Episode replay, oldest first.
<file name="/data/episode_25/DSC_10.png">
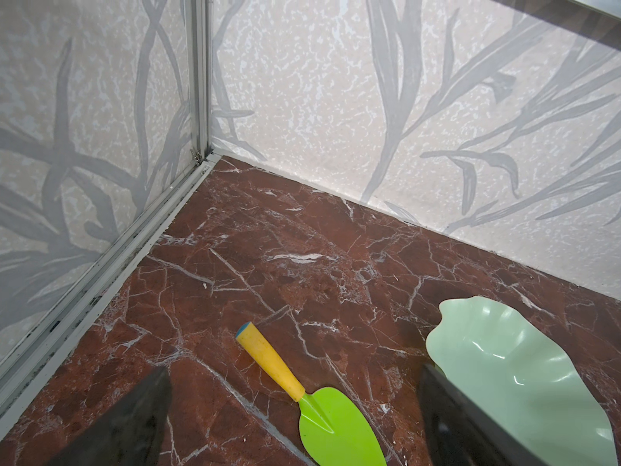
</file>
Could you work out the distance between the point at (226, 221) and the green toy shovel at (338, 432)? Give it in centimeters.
32.9cm
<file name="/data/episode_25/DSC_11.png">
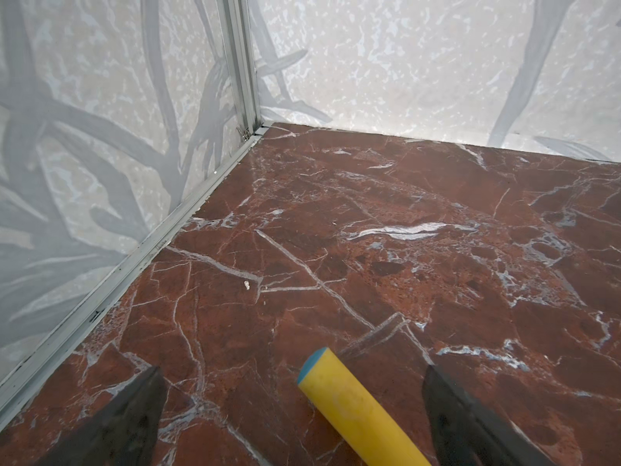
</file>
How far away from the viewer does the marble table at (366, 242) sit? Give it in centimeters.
25.3cm
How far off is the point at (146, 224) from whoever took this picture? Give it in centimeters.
32.3cm
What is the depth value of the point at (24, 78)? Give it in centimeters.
18.9cm
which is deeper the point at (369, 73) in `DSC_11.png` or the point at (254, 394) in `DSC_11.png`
the point at (369, 73) in `DSC_11.png`
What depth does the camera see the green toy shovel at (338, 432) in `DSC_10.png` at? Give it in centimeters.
30.3cm
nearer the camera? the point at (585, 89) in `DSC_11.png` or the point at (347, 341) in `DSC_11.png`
the point at (347, 341) in `DSC_11.png`
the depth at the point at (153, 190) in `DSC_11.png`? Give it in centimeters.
32.2cm
